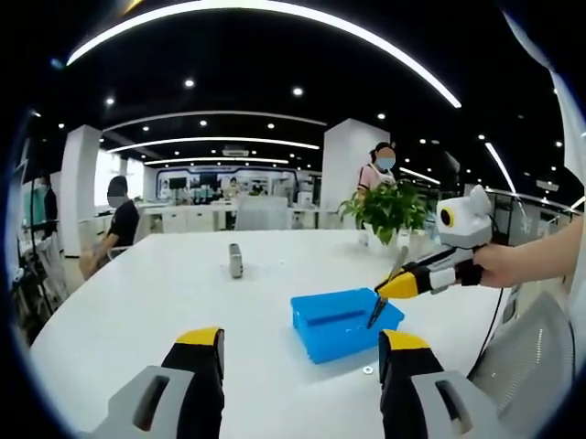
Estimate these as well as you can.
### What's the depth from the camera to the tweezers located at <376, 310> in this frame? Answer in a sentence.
It's roughly 0.22 m from the lens.

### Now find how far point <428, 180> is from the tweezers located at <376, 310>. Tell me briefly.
Estimated: 5.26 m.

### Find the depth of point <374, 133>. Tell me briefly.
Depth: 2.97 m.

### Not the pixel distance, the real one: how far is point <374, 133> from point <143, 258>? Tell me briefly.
Around 3.67 m.

